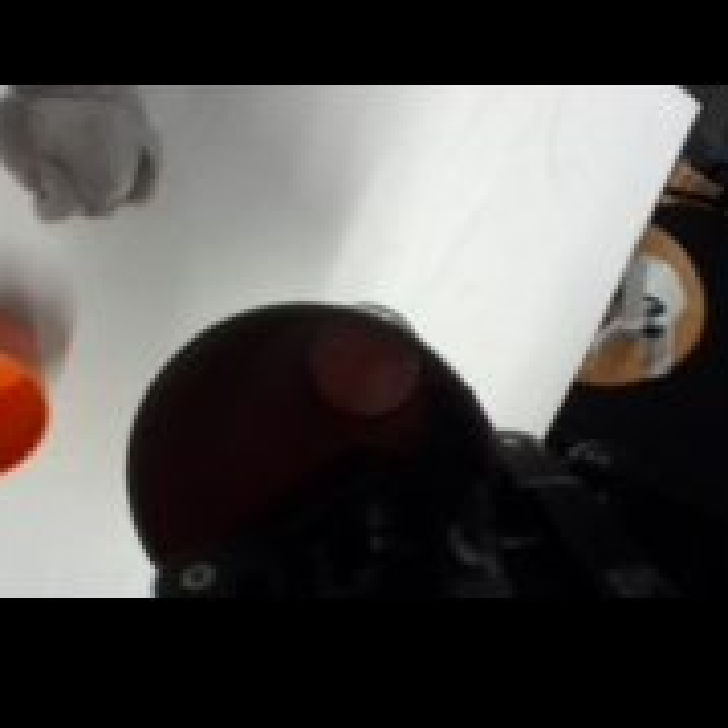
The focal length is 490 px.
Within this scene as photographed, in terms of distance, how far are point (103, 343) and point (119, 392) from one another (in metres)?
0.040

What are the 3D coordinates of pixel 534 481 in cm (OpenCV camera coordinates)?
(3.4, 2.4, 10.0)

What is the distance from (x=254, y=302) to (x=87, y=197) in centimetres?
14.3

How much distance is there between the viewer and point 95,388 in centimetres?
35.0

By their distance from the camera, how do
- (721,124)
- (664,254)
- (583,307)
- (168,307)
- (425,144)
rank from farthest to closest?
(721,124), (664,254), (583,307), (425,144), (168,307)

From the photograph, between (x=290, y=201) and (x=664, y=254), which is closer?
(x=290, y=201)

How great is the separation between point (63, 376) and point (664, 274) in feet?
3.710

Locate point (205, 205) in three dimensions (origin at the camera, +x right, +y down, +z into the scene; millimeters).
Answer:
(-108, -109, 332)

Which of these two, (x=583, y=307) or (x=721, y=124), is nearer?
(x=583, y=307)

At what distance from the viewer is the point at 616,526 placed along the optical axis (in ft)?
0.282

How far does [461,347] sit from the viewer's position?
496 millimetres

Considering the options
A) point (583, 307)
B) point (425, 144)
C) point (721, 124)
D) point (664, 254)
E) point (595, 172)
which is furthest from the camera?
point (721, 124)

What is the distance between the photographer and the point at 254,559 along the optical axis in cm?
8.7

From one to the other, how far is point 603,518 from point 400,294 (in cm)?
36.0

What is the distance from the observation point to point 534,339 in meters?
0.543

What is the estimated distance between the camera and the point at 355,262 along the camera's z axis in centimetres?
40.2

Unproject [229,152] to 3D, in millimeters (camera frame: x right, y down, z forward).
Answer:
(-90, -142, 325)

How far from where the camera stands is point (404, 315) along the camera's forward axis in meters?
0.447

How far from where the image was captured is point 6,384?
30.7 cm

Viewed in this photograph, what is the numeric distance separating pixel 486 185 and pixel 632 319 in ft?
2.428

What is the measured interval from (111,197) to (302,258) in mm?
147

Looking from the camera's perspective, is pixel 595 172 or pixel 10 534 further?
pixel 595 172

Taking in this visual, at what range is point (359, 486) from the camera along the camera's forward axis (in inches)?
4.08
